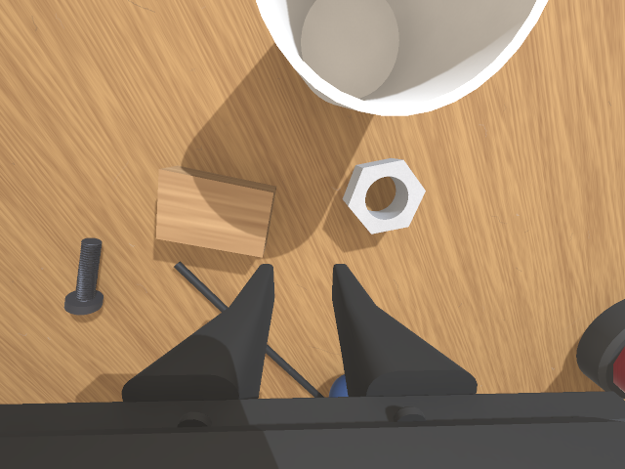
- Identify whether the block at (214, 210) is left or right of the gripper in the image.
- Left, judging by the image.
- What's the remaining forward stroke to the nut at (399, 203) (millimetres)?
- Close to 65mm.
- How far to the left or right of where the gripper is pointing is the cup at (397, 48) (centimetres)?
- For the cup at (397, 48): 5.1cm right.
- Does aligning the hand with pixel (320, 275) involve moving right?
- Yes
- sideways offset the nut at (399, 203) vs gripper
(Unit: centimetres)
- Roughly 5.8cm right for the nut at (399, 203).
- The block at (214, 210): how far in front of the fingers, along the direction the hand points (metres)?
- About 0.051m, forward only.
